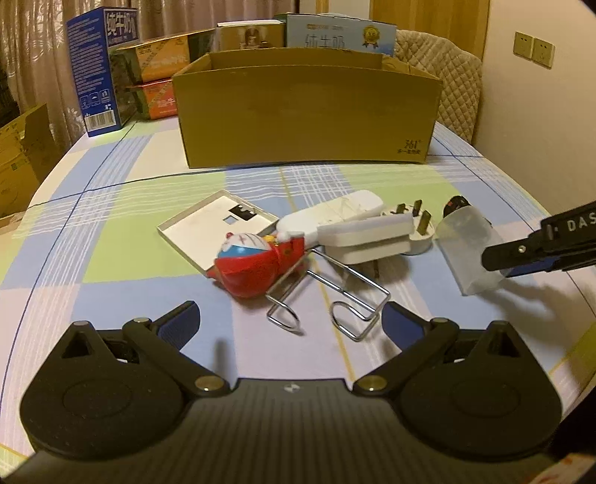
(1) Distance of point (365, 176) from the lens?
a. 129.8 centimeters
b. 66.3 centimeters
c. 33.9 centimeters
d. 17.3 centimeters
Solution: c
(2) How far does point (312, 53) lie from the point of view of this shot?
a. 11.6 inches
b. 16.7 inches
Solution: b
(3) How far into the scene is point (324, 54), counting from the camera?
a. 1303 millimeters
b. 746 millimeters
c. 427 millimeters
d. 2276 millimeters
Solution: c
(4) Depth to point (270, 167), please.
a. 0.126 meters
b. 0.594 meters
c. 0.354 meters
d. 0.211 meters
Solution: c
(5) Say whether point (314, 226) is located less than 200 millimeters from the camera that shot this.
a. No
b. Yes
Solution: a
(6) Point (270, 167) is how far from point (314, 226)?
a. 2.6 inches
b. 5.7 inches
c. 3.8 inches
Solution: b
